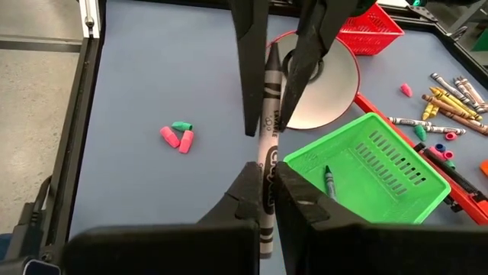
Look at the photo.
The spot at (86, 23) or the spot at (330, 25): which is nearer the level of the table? the spot at (86, 23)
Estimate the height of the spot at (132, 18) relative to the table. 0.0 inches
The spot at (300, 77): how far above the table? 7.2 inches
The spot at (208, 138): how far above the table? 0.0 inches
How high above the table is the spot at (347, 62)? 3.7 inches
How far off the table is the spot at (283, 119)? 6.7 inches
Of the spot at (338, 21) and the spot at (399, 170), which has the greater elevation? the spot at (338, 21)
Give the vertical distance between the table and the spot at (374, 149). 1.0 inches
